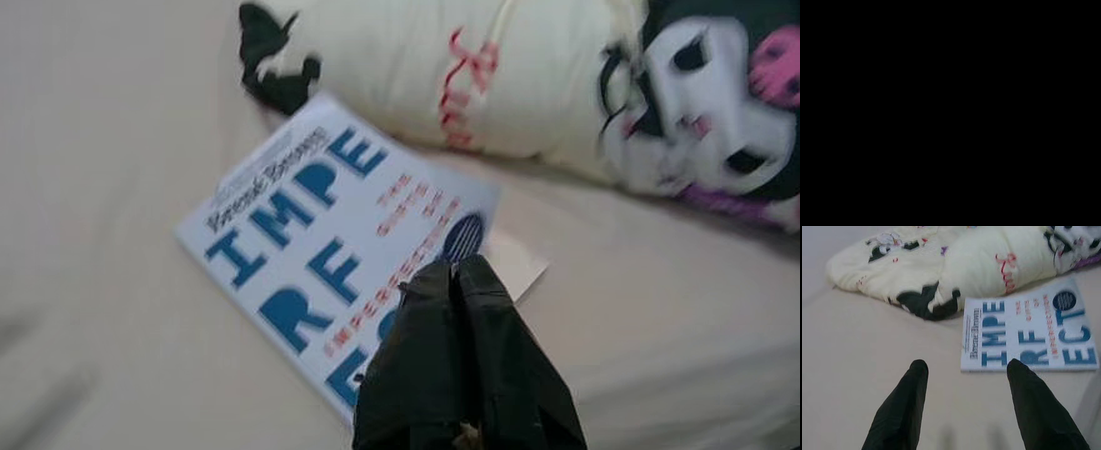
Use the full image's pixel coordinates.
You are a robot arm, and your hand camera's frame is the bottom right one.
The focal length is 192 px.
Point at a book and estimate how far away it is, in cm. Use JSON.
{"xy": [1028, 336], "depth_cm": 31.0}
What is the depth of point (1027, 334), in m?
0.31
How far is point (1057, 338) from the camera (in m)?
0.29
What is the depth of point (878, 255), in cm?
66.5
